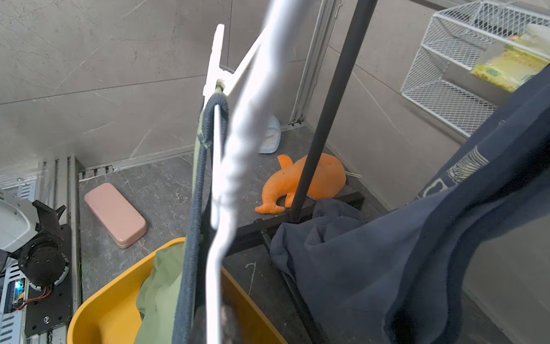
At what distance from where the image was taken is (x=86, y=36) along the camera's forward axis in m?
0.51

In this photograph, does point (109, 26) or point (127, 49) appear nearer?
point (109, 26)

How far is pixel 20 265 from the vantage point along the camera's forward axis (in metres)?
0.38

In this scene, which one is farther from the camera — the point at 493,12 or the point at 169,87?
the point at 169,87

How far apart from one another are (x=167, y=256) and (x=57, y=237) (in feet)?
0.61

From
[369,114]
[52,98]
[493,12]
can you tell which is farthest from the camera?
[369,114]

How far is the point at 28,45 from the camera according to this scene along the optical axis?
46.0 centimetres

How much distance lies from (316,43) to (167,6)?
43.4 centimetres

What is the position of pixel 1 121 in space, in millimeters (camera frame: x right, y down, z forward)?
(-616, -106, 511)

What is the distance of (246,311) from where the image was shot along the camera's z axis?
45.4cm

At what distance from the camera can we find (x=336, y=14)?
77.4 cm

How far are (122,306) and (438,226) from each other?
0.48m

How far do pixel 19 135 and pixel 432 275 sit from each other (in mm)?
801

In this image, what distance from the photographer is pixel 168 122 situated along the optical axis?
74.1 centimetres

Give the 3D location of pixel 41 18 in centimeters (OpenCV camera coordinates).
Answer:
(-45.0, -27.9, 44.7)

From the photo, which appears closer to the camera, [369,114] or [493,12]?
[493,12]

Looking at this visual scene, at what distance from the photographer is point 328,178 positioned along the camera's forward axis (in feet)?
2.21

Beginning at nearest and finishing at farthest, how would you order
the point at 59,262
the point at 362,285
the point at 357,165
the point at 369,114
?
the point at 362,285 < the point at 59,262 < the point at 369,114 < the point at 357,165

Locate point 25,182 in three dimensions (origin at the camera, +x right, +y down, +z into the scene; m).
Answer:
(-0.611, 0.024, 0.569)

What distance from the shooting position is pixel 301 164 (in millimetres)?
694

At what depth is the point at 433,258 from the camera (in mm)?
226

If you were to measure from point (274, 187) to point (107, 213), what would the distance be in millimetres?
381

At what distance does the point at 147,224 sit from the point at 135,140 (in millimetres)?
268
